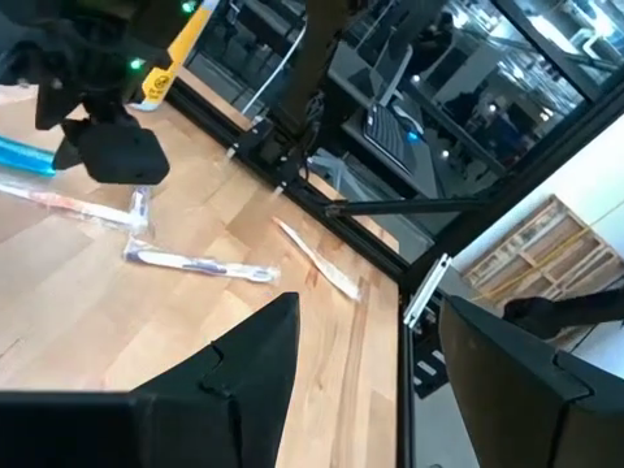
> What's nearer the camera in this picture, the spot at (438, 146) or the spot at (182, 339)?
spot at (182, 339)
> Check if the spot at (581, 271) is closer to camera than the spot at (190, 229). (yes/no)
No
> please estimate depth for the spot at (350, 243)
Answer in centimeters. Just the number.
80.9
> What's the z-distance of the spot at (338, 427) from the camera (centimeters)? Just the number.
47.7
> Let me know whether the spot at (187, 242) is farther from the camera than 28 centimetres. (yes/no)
Yes
